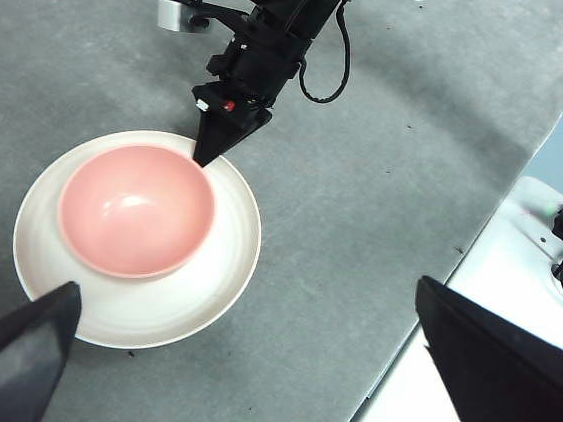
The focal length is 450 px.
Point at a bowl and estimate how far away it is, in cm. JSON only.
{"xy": [137, 204], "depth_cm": 41.6}
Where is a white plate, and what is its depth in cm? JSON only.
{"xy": [128, 312], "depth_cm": 36.0}
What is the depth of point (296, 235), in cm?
43.3
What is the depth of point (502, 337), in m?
0.09
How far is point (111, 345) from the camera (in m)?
0.33
